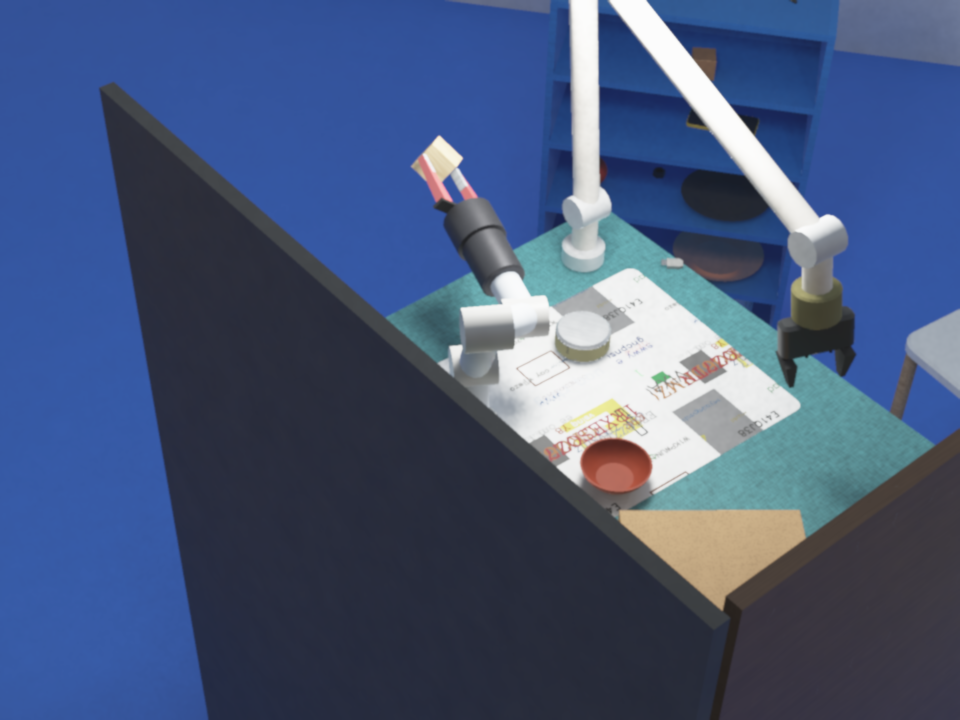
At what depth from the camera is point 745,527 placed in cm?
214.5

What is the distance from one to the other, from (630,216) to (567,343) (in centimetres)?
125.4

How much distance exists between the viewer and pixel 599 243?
2584 millimetres

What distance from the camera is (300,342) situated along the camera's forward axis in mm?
1773

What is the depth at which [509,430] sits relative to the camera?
59.73 inches

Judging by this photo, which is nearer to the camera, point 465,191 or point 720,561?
point 720,561

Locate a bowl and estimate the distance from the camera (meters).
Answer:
(616, 465), 2.278 meters

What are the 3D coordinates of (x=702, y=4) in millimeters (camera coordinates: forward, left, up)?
(3274, -452, 723)

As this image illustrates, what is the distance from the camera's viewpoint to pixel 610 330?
243.9cm

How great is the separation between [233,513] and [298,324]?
543 millimetres

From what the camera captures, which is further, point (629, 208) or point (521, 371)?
point (629, 208)

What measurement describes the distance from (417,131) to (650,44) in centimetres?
231.1

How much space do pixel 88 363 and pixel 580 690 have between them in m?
2.41

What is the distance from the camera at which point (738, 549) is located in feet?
6.95

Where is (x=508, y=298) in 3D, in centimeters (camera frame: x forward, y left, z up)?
(229.2, -4.1, 8.8)

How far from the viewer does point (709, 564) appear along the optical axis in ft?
6.88

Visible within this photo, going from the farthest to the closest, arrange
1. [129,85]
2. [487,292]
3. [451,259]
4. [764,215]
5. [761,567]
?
[129,85]
[451,259]
[764,215]
[487,292]
[761,567]

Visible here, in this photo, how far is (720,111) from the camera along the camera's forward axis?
2139mm
